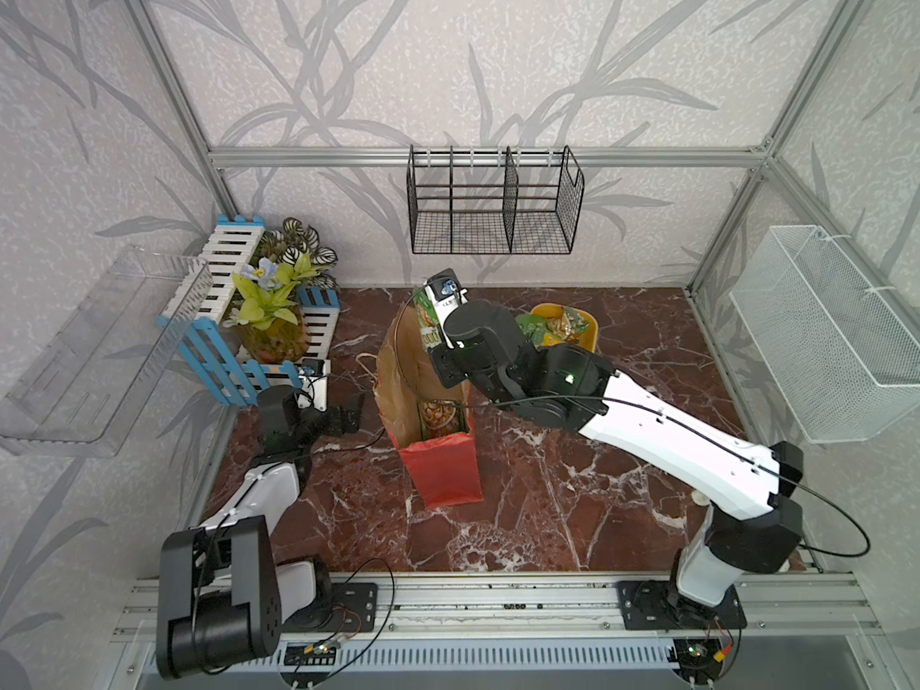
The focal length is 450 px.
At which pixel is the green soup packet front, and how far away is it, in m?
(440, 417), 0.959 m
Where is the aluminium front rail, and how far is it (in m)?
(388, 607), 0.758 m
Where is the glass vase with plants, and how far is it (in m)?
(289, 254), 0.899 m
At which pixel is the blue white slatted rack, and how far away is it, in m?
(194, 323), 0.793 m
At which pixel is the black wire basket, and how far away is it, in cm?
(460, 201), 108.3 cm
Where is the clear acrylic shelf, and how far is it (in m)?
(88, 388), 0.685 m
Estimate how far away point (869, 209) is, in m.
0.755
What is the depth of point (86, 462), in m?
0.686
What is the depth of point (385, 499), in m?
0.873
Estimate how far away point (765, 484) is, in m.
0.418
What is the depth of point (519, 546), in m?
0.818
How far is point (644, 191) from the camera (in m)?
1.062
